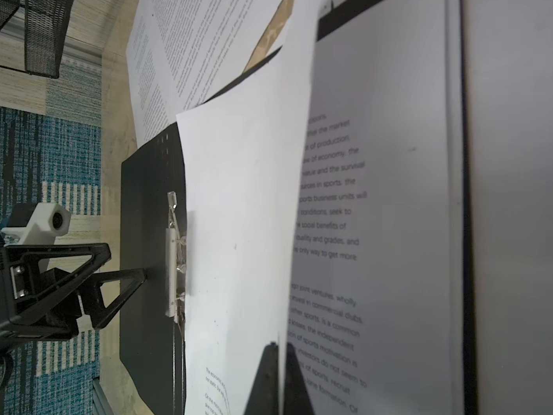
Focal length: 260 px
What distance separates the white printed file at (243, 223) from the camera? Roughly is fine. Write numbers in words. eighteen centimetres
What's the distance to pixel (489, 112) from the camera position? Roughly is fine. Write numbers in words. nine centimetres
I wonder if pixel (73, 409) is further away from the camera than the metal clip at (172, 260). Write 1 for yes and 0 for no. 1
